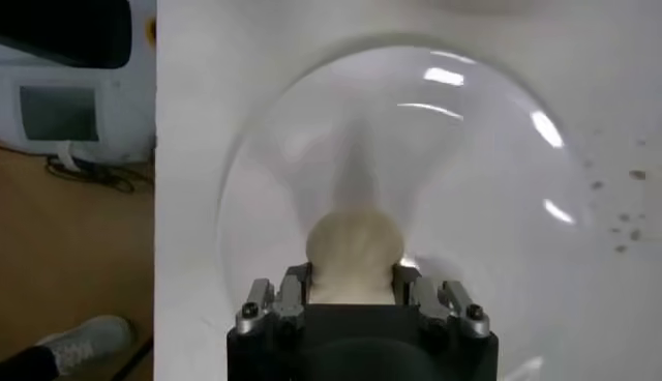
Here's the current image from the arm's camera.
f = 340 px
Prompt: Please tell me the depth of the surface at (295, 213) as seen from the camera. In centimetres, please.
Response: Close to 29.9 centimetres.

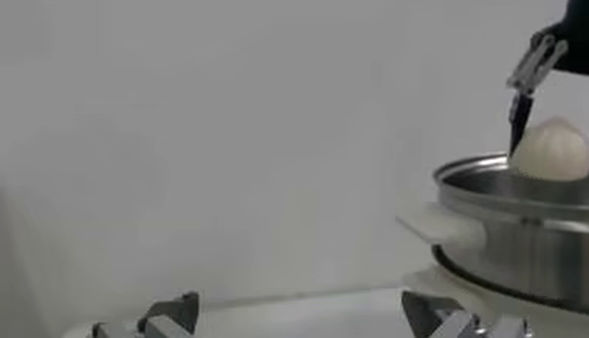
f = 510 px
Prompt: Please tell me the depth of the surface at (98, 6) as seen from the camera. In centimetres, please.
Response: Close to 66.9 centimetres.

